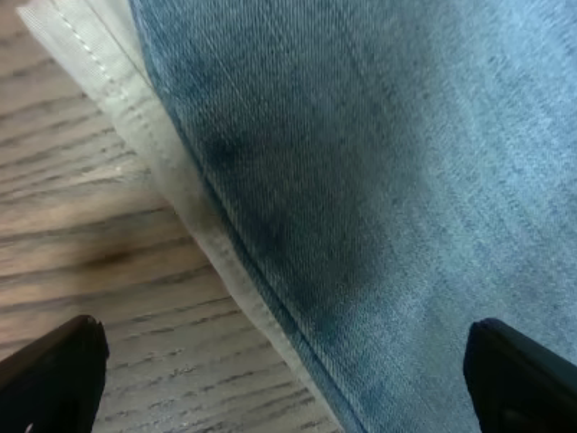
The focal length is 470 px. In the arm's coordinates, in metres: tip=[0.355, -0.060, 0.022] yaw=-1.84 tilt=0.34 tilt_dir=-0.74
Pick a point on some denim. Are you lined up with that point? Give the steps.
Denim: pixel (451, 82)
Where the gripper would land: (268, 294)
Error right in the picture: about 0.045 m
Error up in the picture: about 0.054 m
Picture right, in the arm's axes = (cos(yaw), sin(yaw)) = (cos(-1.84), sin(-1.84)) = (-0.266, -0.964)
Picture up, in the arm's axes = (-sin(yaw), cos(yaw)) = (0.964, -0.266)
Move = error right * picture right + error up * picture up = 0.045 * (-0.266, -0.964) + 0.054 * (0.964, -0.266) = (0.040, -0.058) m
Target = tip + move = (0.355, -0.060) + (0.040, -0.058) = (0.395, -0.118) m
Length of the move = sqrt(0.040^2 + (-0.058)^2) = 0.070 m
Lined up (within 0.02 m)? 0.070 >= 0.02, so no
